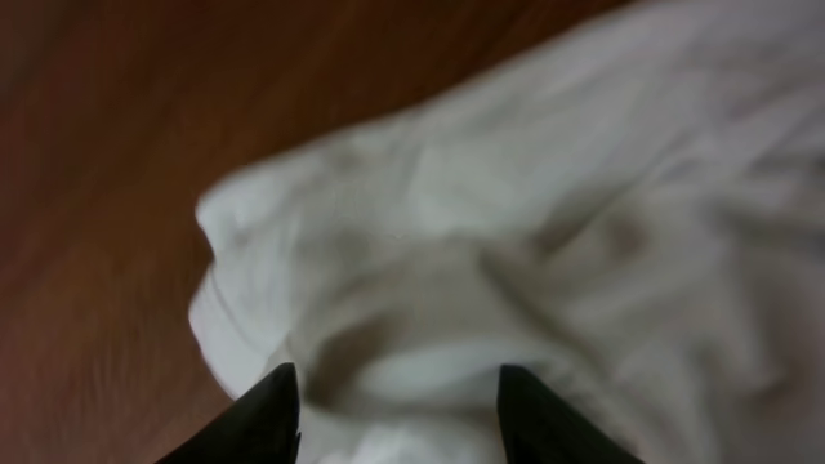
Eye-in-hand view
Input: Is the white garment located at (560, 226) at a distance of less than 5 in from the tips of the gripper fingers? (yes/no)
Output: yes
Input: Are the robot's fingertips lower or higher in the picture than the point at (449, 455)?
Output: higher
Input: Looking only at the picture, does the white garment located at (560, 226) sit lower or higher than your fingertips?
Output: higher
